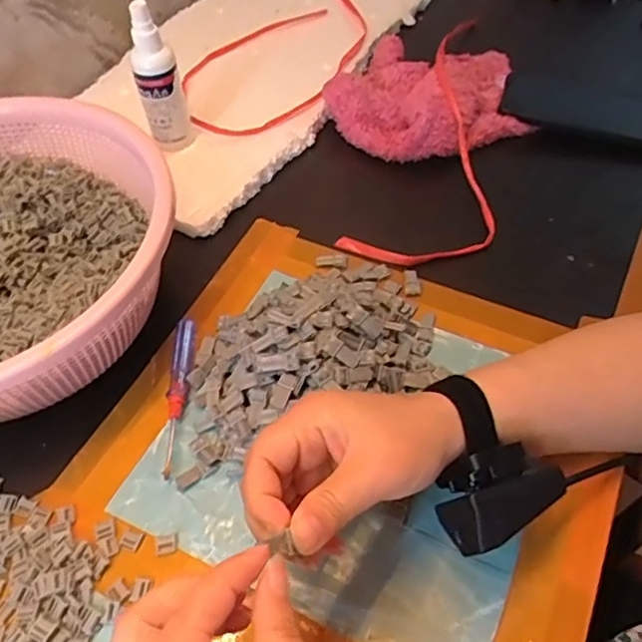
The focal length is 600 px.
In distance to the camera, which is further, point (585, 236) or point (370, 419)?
point (585, 236)

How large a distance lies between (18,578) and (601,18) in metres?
0.746

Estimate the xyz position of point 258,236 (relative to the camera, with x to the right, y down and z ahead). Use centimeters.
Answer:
(-5.3, -7.2, 51.6)

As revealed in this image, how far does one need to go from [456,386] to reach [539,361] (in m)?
0.054

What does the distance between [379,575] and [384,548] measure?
0.016 metres

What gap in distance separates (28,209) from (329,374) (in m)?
0.284

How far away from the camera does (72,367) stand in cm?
38.6

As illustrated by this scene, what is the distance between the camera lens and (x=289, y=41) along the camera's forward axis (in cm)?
63.1

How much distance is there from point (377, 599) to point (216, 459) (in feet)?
0.436

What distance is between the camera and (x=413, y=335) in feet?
1.491

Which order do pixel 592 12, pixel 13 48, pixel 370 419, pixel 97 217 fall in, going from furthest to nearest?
1. pixel 592 12
2. pixel 13 48
3. pixel 97 217
4. pixel 370 419

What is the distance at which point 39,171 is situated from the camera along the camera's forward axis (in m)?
0.493

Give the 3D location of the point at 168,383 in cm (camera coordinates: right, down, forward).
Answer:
(-10.8, 4.4, 43.0)

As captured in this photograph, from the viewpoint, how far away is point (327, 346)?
15.86 inches

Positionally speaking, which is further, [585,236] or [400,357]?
[585,236]

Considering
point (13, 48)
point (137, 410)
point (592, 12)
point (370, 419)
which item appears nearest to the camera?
point (370, 419)

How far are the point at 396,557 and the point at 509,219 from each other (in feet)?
0.965

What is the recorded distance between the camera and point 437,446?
1.002 ft

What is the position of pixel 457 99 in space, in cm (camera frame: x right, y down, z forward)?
(12.1, -19.7, 53.6)

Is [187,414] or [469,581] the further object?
[187,414]

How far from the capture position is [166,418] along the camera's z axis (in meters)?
0.421

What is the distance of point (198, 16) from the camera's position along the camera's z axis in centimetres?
65.5

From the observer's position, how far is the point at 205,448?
0.403 m
